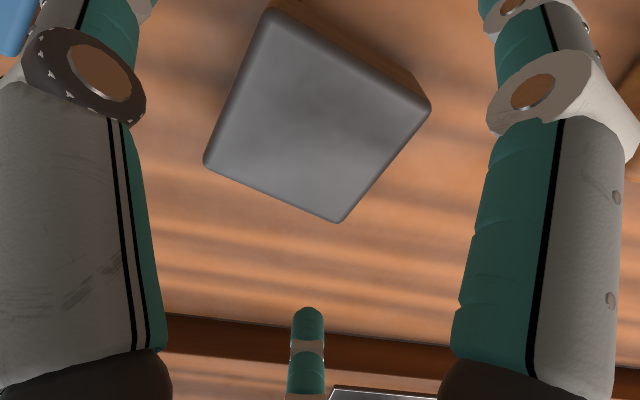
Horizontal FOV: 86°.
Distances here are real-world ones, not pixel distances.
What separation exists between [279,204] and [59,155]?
215mm

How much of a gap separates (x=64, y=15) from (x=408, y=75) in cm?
15.7

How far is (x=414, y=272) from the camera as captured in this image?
310mm

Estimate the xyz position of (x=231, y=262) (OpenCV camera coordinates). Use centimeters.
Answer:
(-7.8, 5.5, 30.3)

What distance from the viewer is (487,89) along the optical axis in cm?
20.5

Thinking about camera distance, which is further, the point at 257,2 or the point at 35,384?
the point at 257,2

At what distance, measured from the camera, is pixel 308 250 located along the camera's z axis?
0.960 ft

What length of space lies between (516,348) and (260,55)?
0.463 ft

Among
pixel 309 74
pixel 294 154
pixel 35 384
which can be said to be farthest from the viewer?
pixel 294 154

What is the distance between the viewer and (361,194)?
19.3cm

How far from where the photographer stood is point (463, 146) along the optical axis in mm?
230

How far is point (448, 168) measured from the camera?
24.0cm

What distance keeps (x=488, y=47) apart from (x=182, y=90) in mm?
179

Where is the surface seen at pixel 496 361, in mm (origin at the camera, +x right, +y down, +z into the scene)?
(21, 20, 41)

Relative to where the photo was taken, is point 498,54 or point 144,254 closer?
point 144,254

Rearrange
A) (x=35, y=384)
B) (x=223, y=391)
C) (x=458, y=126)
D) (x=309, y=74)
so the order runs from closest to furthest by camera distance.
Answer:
(x=35, y=384) < (x=309, y=74) < (x=458, y=126) < (x=223, y=391)

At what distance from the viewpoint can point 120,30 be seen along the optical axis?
6.7 centimetres

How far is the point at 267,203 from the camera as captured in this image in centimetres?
26.1

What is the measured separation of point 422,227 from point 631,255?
0.188 m

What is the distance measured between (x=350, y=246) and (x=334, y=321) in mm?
113

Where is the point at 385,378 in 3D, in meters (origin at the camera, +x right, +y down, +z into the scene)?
(0.067, 0.183, 0.352)

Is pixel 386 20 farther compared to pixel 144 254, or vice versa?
pixel 386 20

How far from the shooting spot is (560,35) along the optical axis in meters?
0.063
